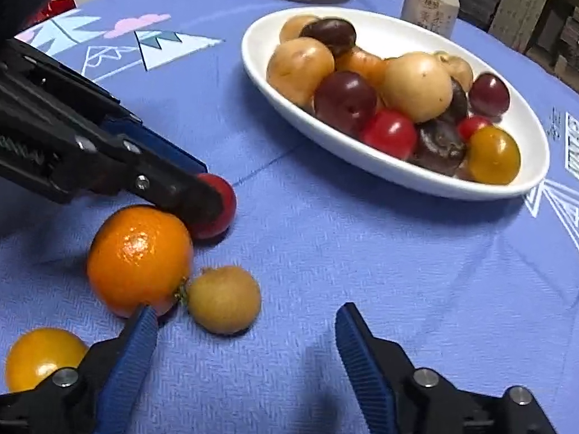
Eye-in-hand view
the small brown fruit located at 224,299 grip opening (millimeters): 29
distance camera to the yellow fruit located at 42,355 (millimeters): 98
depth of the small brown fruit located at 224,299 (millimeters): 126
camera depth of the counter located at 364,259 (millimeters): 163
